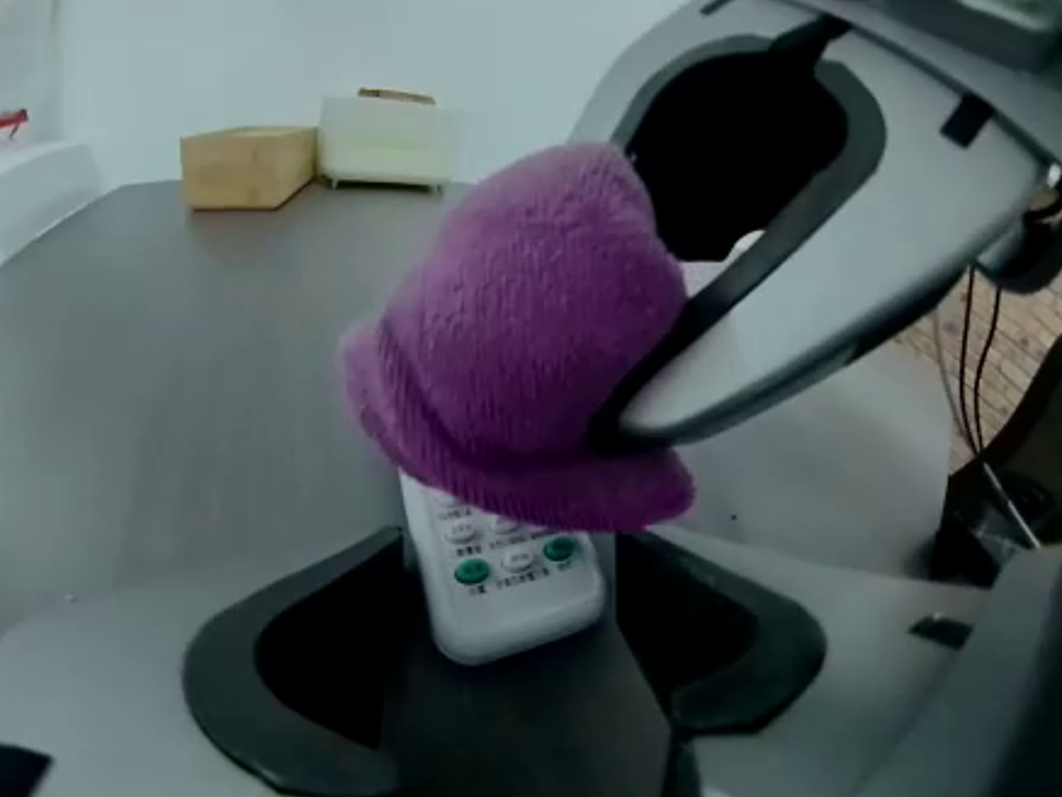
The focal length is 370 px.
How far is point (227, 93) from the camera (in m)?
0.412
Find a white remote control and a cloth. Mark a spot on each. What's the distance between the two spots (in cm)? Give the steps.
White remote control: pixel (509, 586), depth ~ 8.5 cm
Cloth: pixel (548, 283), depth ~ 5.2 cm
Offset in the image plane ~ 7.0 cm
Depth offset = 8.5 - 5.2 = 3.3 cm
Total distance = sqrt(offset in the image plane**2 + depth offset**2) = sqrt(7.0**2 + 3.3**2) = 7.7 cm
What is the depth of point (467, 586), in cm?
8.3
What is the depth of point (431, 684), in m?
0.076
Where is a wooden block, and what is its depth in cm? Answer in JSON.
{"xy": [244, 166], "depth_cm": 32.4}
